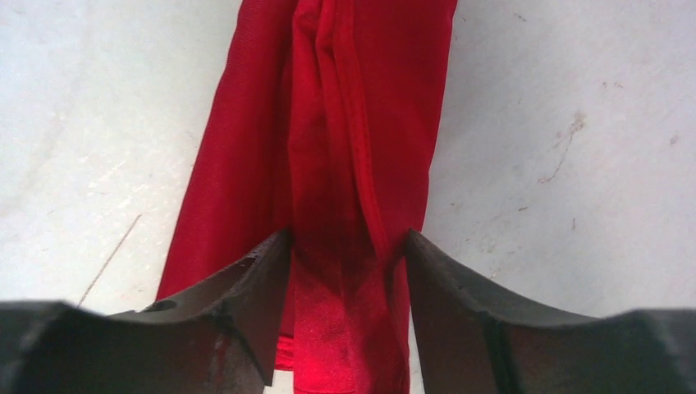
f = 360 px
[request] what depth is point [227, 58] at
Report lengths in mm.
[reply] 136 millimeters
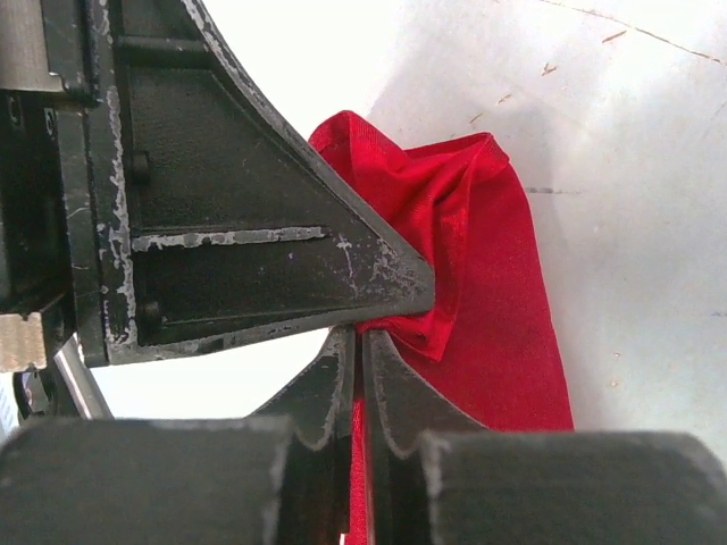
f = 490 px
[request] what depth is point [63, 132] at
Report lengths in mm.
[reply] 87 millimeters
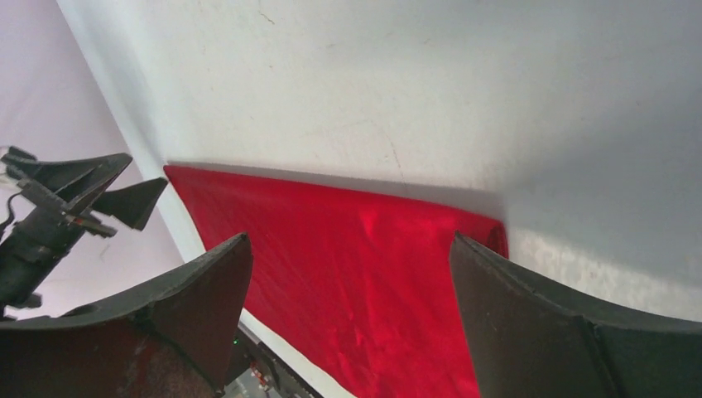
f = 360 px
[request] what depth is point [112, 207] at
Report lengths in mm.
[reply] 483 millimeters
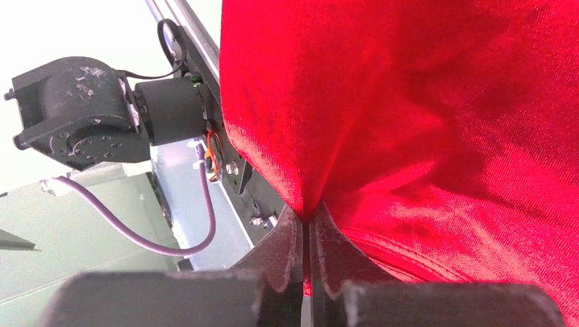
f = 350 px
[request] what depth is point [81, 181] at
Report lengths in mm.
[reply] 701 millimeters
